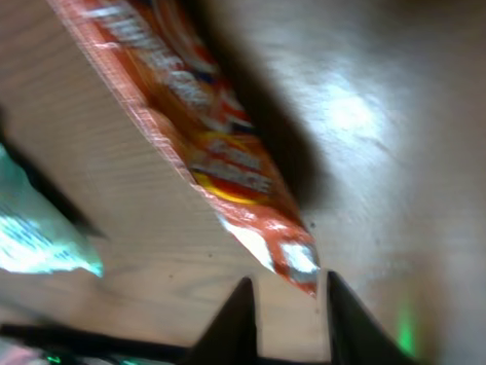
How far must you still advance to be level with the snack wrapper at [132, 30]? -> about 0.022 metres
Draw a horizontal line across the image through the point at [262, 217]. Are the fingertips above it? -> no
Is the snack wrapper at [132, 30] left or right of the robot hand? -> left
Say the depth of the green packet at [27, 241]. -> about 0.181 metres
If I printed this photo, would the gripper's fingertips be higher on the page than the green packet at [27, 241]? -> no
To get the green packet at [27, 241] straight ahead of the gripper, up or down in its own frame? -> down
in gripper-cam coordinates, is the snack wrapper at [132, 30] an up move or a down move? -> up
